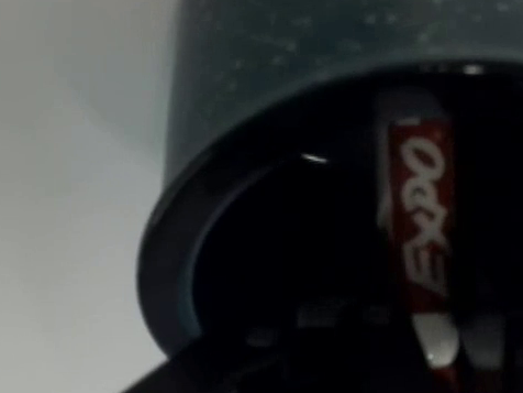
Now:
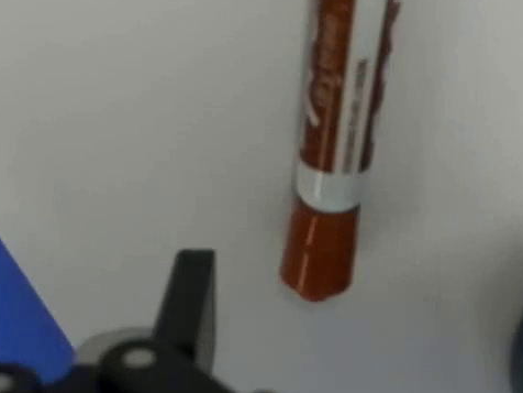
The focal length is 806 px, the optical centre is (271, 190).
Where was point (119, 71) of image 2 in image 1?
out of view
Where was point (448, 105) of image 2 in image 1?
out of view
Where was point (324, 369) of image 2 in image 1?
out of view
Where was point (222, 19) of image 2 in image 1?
out of view
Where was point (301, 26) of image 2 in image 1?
out of view
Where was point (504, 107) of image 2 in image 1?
out of view
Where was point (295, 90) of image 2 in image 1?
out of view
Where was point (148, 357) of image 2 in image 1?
on the gripper
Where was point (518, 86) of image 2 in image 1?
out of view
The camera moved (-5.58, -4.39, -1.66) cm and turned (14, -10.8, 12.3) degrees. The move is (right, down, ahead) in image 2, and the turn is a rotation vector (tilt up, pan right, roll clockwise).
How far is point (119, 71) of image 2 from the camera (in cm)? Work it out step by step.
Same point in image 1: out of view, so can't triangulate
Estimated depth ≈ 18.3 cm
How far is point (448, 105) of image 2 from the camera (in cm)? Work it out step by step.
Same point in image 1: out of view, so can't triangulate
Estimated depth ≈ 18.8 cm
